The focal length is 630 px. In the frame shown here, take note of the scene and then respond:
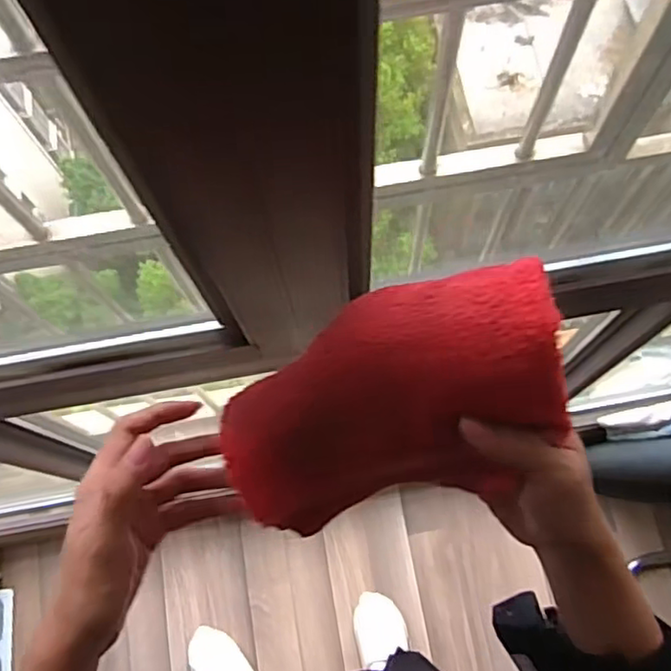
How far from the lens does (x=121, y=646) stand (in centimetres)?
137.0

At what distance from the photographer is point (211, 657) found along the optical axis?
4.338ft

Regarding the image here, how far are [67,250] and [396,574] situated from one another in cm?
99.5

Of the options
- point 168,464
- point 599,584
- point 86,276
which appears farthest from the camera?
point 86,276

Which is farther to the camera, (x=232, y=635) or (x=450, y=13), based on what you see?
(x=232, y=635)

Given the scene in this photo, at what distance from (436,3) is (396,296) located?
12.76 inches

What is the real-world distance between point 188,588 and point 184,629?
0.290 ft

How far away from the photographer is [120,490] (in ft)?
1.030

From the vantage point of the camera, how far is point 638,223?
0.946 m

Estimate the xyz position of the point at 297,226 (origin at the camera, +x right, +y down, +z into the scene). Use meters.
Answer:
(-0.021, -0.060, 0.354)

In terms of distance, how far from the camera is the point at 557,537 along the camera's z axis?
0.328m

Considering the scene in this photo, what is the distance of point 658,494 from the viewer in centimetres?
138.4

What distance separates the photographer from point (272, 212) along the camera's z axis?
33.9 cm

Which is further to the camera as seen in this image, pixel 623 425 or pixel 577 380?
pixel 623 425

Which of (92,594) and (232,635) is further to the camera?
(232,635)

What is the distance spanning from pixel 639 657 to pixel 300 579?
45.88 inches

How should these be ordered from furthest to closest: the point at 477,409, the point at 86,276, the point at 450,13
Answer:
1. the point at 86,276
2. the point at 450,13
3. the point at 477,409

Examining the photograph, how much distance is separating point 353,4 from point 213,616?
4.610 feet

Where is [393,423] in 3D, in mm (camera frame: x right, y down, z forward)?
(28, 44, 302)

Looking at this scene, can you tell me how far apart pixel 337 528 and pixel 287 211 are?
119.7cm

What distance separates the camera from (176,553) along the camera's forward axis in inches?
55.70

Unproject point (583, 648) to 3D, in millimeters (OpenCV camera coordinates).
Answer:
(144, 182, 351)

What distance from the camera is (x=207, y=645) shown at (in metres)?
1.345
